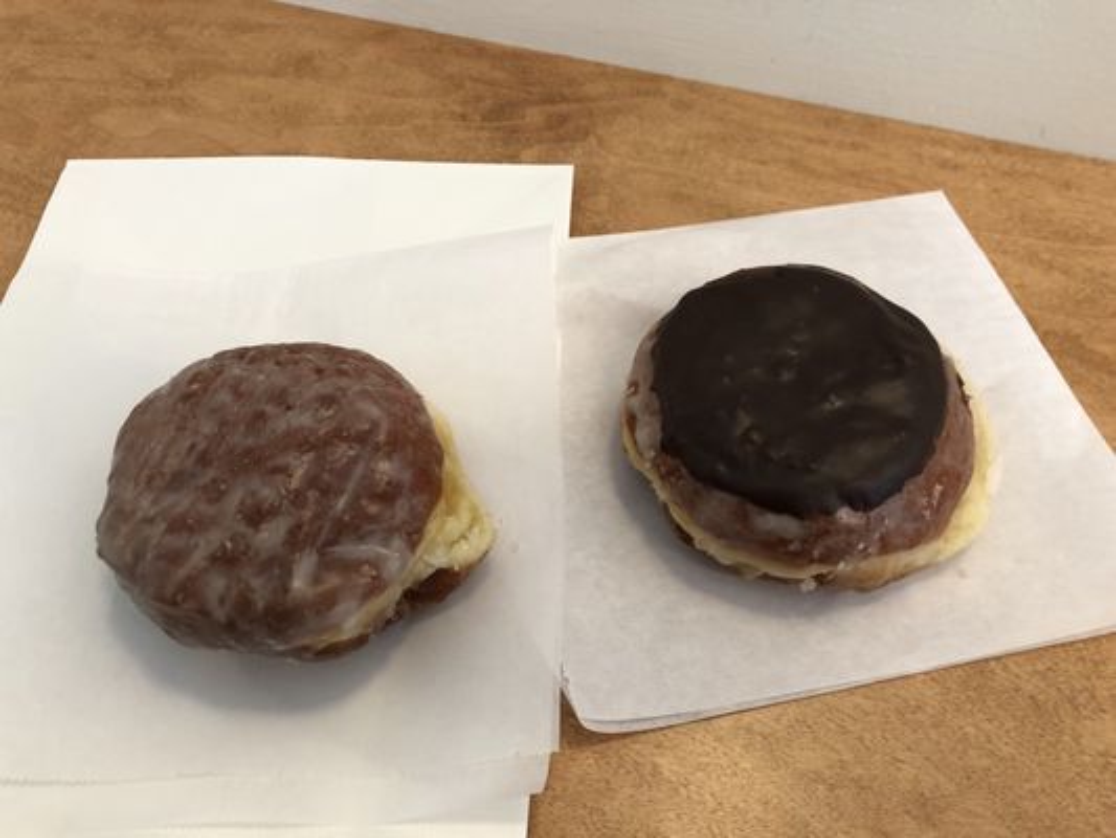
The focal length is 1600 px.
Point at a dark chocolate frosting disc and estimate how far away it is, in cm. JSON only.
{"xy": [798, 390], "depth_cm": 42.6}
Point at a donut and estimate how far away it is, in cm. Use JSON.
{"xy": [285, 503], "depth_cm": 40.2}
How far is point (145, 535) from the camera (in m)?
0.405
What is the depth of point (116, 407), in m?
0.470
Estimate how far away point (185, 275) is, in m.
0.502
